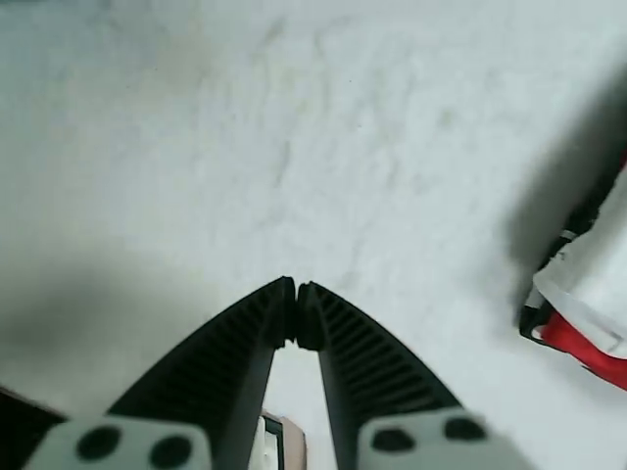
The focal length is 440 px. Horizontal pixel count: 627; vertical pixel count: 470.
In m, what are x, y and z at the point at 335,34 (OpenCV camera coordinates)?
(0.007, -0.106, 0.234)

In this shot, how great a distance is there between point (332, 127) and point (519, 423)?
0.704ft

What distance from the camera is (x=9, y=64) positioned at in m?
0.216

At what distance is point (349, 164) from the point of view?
9.55 inches

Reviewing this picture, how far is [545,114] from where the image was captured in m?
0.253

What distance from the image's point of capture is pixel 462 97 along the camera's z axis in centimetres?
24.6

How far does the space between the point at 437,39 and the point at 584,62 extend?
89mm

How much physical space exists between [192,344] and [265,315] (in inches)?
0.81

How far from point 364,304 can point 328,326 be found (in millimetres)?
144

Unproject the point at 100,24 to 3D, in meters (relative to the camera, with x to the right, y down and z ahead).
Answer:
(-0.110, -0.104, 0.219)

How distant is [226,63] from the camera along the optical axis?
22.9 cm

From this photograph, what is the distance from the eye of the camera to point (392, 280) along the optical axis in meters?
0.254

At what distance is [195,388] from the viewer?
0.091 meters

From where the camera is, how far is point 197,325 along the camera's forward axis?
24.4 cm

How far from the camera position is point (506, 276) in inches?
10.33

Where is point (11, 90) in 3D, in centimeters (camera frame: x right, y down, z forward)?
(-15.4, -7.2, 21.8)

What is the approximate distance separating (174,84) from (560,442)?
0.313 m

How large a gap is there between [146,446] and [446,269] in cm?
21.1
